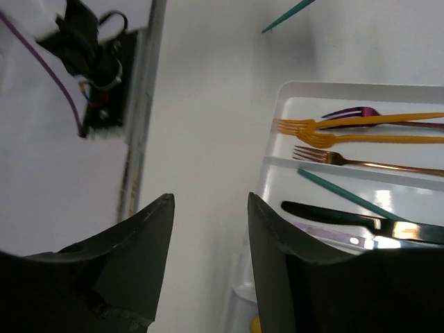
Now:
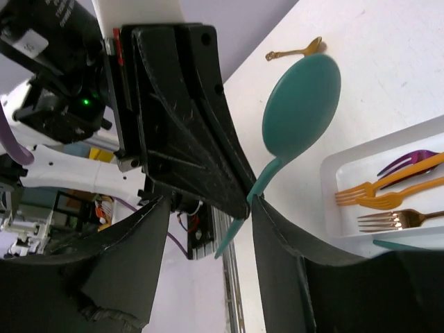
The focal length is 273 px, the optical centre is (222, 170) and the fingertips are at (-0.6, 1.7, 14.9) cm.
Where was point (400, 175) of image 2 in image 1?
[347, 121]
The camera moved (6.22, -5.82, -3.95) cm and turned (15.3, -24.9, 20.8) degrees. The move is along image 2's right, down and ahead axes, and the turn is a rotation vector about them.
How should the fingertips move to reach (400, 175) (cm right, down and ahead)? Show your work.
Match in image 1: (347, 121)
Lens distortion: small
With the camera's turn undone = (347, 121) rotated by (-15.3, 24.9, -20.8) degrees = (503, 110)
Disparity in x = 503 - 400 = 103 px
Pixels from centre = 503 - 222 = 281 px
Depth = (focal length * move right - pixels from centre * move ahead) / disparity = (273 * 6.22 - 281 * (-3.95)) / 103 = (1698.06 - (-1109.95)) / 103 = 2808.01 / 103 = 27.3 cm
Right of the camera: about 18.1 cm
Down from the camera: about 0.5 cm
Offset = (right, down, depth) - fingertips = (18.1, 0.5, 27.3) - (-0.6, 1.7, 14.9) = (18.7, -1.2, 12.4) cm
Between the fingers? no
